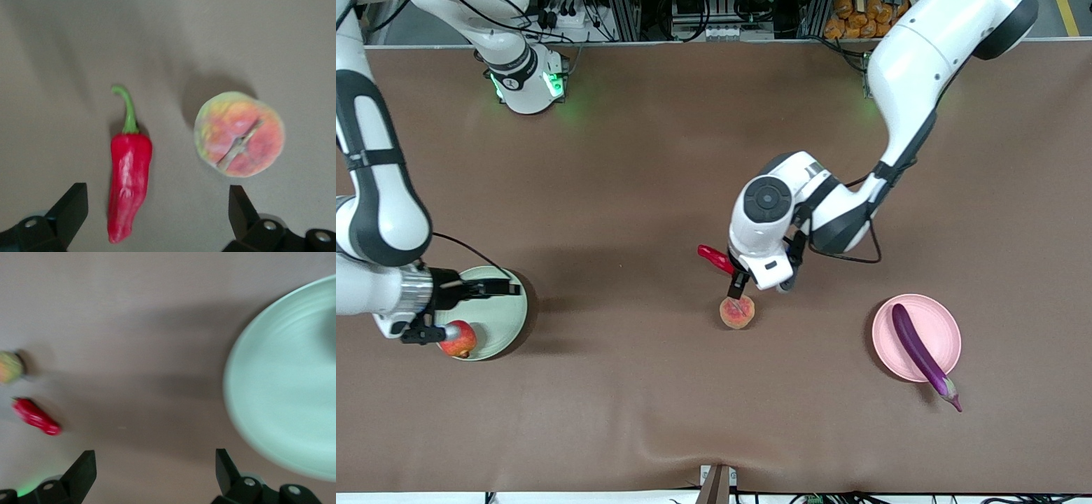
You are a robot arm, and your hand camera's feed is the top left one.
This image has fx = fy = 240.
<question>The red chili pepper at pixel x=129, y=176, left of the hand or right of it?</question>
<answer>left</answer>
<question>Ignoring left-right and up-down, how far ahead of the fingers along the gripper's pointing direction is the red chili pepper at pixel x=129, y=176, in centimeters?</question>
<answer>6.4 centimeters</answer>
